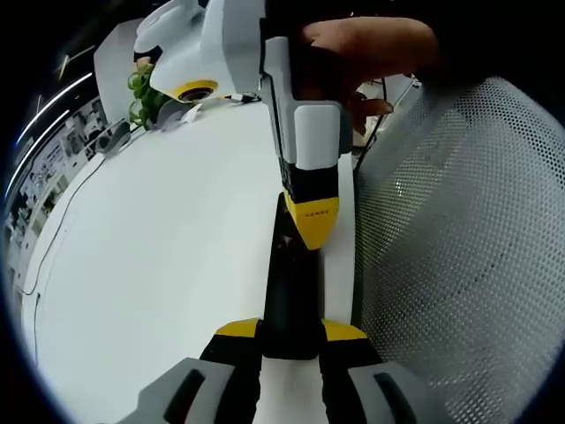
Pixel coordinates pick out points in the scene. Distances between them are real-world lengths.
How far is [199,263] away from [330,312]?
0.119 metres

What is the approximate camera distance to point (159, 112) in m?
0.336

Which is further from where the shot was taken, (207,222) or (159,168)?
(159,168)

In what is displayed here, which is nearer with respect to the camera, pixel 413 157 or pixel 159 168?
pixel 413 157

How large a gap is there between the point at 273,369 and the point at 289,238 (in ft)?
0.341

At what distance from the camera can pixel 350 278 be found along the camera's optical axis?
5.55 inches

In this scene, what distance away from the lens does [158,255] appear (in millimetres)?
156

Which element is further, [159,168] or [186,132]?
[186,132]

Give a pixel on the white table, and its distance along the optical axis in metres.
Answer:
(159, 256), 0.156 metres

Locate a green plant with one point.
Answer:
(141, 92)

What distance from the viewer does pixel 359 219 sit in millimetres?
185

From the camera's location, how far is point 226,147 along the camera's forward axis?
280 millimetres

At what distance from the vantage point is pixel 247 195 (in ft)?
0.667

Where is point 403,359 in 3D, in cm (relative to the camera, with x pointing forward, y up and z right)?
(8.1, -8.7, 7.2)

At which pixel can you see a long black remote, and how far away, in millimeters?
[290, 282], 132 millimeters

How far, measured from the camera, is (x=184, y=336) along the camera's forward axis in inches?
4.40

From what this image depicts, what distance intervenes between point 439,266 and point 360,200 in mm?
123

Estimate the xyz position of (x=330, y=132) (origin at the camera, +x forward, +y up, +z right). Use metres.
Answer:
(0.071, 0.040, 0.016)

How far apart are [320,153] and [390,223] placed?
0.101 metres

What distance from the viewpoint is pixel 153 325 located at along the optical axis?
113 mm
